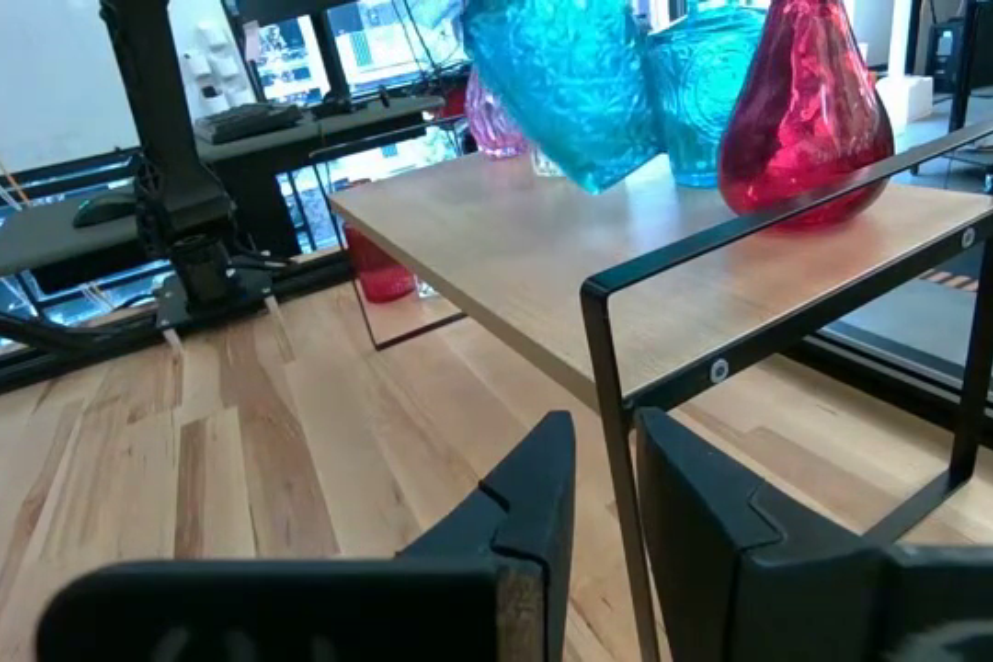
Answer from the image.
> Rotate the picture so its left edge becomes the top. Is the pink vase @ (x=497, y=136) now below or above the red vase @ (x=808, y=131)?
above
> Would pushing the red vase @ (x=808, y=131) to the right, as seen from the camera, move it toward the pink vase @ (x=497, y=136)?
no
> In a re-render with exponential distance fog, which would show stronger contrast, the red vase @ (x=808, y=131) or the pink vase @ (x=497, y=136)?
the red vase
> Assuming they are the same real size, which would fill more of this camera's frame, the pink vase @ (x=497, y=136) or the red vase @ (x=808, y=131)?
the red vase
